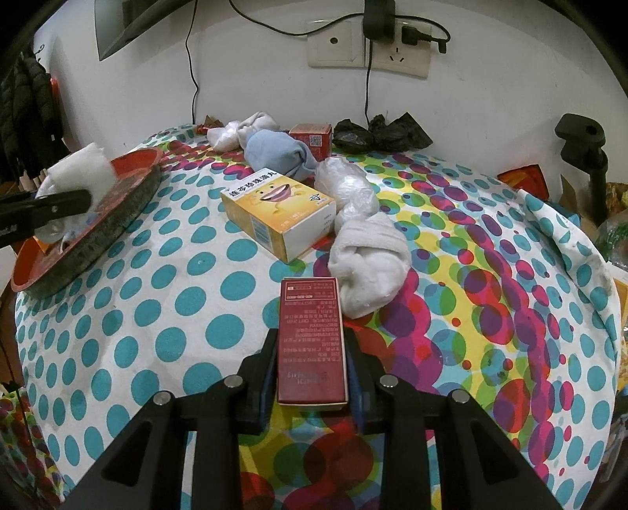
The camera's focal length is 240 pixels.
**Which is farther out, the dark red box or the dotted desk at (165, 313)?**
the dotted desk

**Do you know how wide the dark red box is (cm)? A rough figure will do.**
3 centimetres

